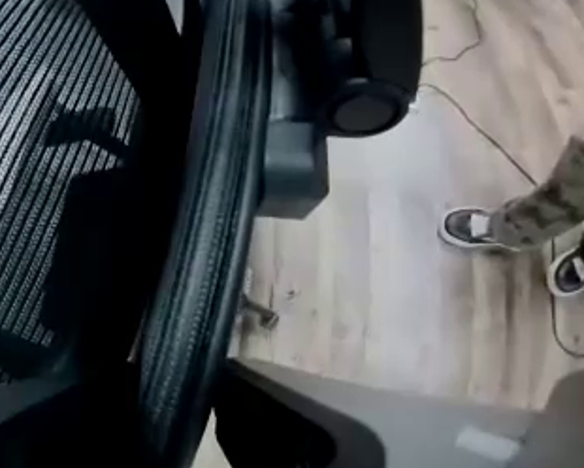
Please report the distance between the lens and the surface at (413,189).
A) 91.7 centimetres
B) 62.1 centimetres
A) 91.7 centimetres

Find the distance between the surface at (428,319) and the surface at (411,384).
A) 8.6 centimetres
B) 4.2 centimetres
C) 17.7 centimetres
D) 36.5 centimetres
C) 17.7 centimetres

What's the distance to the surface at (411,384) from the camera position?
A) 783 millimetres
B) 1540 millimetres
A) 783 millimetres

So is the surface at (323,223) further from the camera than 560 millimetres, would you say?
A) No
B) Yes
B) Yes

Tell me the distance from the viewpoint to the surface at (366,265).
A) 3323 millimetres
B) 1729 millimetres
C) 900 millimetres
C) 900 millimetres

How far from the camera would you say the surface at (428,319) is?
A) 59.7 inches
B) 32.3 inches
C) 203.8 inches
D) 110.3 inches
B) 32.3 inches

